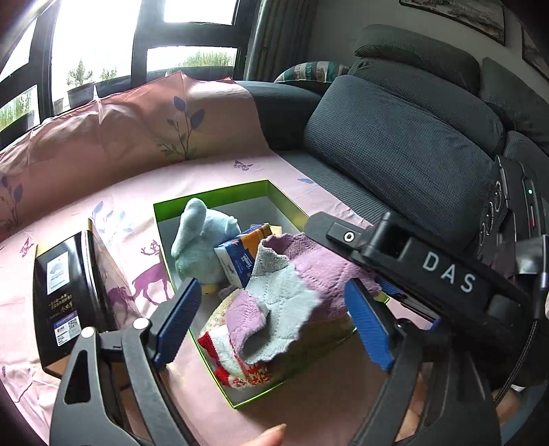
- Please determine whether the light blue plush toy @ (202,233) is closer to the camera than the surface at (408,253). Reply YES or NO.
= NO
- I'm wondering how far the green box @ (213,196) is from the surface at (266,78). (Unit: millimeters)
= 1020
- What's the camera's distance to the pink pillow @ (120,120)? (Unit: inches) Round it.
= 15
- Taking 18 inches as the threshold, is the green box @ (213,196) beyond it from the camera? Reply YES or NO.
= NO
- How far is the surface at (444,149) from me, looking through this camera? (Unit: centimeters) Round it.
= 42
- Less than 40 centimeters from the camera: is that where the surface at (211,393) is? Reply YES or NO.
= YES
